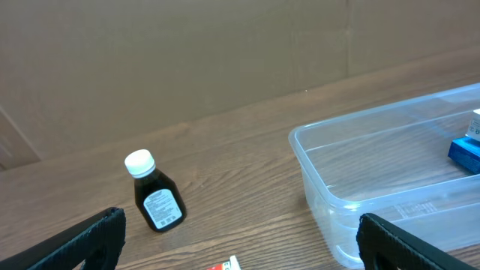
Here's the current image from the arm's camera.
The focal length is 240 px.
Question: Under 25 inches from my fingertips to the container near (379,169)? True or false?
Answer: True.

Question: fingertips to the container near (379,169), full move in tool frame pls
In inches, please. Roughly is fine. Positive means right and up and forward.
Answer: [7, -5, 8]

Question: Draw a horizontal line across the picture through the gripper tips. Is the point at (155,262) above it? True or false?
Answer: False.

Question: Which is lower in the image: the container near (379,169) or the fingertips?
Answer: The fingertips.

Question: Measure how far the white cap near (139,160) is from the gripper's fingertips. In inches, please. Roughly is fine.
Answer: 8

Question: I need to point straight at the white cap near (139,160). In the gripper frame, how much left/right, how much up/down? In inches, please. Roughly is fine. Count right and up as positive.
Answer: [-5, -3]

